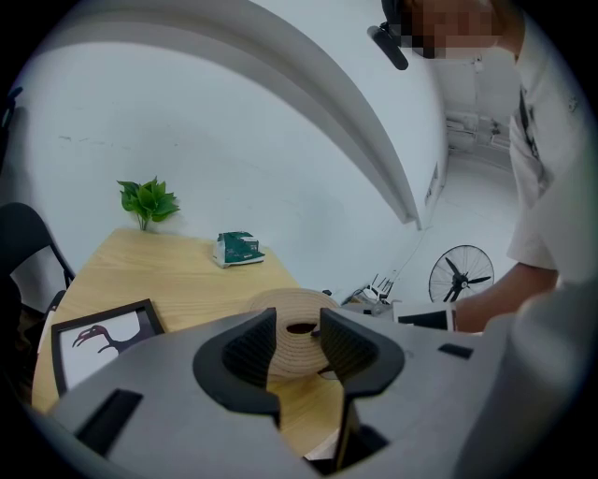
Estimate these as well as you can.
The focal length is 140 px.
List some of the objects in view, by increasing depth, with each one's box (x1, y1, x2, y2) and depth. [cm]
1. round woven hat: [241, 288, 338, 380], 17.7 cm
2. green tissue pack: [213, 232, 264, 268], 38.9 cm

